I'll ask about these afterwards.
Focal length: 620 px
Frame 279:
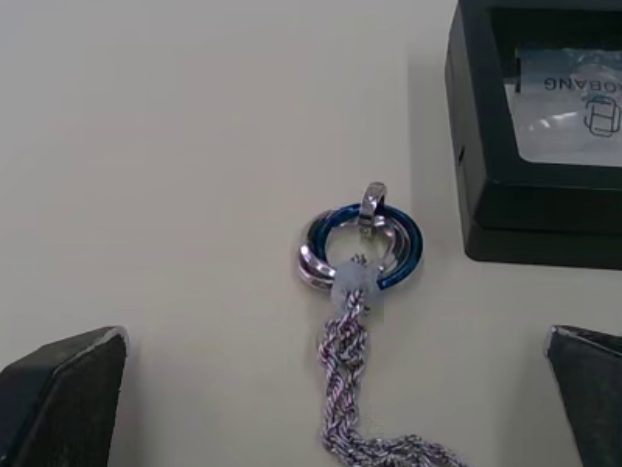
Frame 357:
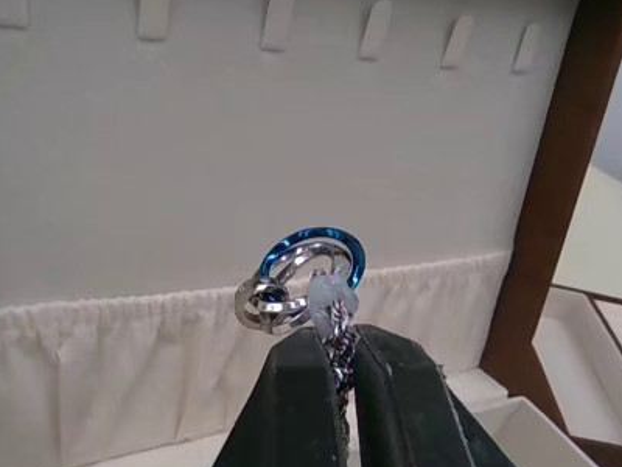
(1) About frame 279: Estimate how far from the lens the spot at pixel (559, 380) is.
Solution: Roughly 0.100 meters from the viewpoint.
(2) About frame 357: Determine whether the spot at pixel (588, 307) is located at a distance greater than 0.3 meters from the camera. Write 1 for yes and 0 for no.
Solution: 1
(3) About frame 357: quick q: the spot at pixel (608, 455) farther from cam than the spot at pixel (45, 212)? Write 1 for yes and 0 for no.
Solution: 1
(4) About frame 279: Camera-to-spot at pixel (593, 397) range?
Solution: It's 0.085 meters away.
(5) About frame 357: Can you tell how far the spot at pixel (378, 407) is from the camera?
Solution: It's 0.074 meters away.
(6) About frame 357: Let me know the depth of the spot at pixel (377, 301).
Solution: 0.223 meters, roughly.
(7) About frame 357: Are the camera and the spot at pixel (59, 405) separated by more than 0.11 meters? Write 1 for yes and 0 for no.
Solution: 1
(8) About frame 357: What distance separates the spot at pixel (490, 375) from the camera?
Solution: Maybe 0.276 meters.
